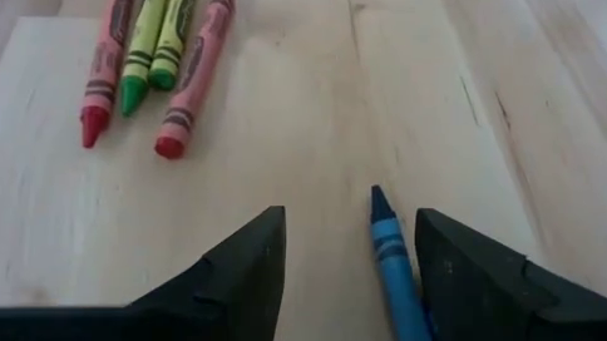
Q1. If a robot wrongly reported which side of the blue crayon at x=414, y=339 the red crayon at x=200, y=69 is on, what did it report, left or right?
A1. Right.

Q2. After a horizontal flip of the picture, would the red crayon at x=200, y=69 sit further to the left or right than the blue crayon at x=414, y=339?
A2. Right.

